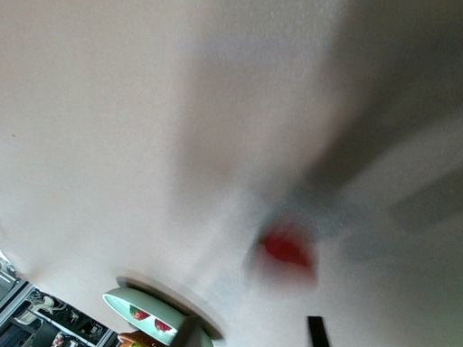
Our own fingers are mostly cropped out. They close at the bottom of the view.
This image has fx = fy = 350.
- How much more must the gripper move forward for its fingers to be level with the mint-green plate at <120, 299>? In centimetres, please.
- Approximately 30.9 cm.
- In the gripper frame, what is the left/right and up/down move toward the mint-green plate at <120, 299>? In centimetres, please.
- Go 20.2 cm left and 10.5 cm down.
